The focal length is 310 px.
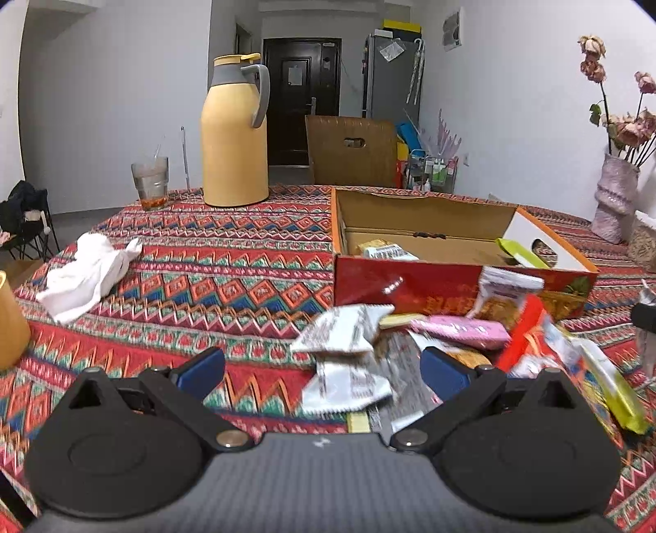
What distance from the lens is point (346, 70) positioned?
12.977 ft

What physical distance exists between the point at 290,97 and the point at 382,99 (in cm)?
214.4

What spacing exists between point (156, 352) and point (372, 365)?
0.617 feet

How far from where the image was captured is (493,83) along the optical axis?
4.315 ft

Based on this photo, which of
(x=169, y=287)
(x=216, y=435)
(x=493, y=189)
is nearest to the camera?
(x=216, y=435)

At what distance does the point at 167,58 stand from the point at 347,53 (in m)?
2.90

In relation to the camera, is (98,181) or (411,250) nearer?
(411,250)

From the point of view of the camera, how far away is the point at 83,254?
12.84 inches

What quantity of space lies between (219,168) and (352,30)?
4.65 metres

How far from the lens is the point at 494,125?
55.02 inches

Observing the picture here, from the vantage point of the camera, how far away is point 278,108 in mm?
4280

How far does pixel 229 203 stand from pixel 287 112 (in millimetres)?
4450

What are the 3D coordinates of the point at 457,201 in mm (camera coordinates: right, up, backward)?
(215, 116, -450)

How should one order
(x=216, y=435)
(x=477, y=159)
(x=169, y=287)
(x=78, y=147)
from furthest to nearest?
1. (x=78, y=147)
2. (x=477, y=159)
3. (x=169, y=287)
4. (x=216, y=435)

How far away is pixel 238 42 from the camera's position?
2.86m

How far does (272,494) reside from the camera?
0.04 meters

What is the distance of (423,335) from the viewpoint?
8.51 inches

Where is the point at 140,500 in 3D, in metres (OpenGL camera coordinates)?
(-0.032, -0.039, -0.035)

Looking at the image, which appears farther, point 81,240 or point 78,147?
point 78,147

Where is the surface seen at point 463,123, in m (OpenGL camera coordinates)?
(0.973, 1.047, -1.794)

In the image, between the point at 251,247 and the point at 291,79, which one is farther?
the point at 291,79

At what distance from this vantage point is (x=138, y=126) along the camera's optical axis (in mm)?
2302

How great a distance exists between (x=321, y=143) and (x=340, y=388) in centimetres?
110.0
